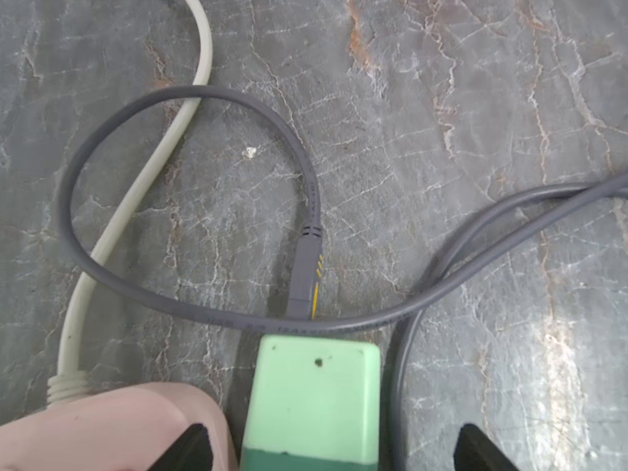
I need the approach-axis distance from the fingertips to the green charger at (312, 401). Approximately 1.1 cm.
